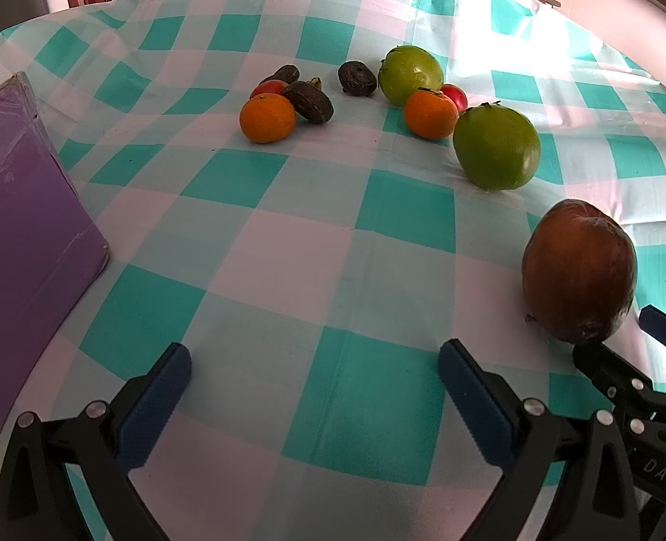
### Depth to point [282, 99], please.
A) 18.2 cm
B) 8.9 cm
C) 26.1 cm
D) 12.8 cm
A

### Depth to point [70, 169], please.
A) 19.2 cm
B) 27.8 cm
A

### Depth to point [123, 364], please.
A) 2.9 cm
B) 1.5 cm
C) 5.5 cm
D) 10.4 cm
D

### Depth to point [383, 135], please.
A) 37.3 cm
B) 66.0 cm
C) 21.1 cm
C

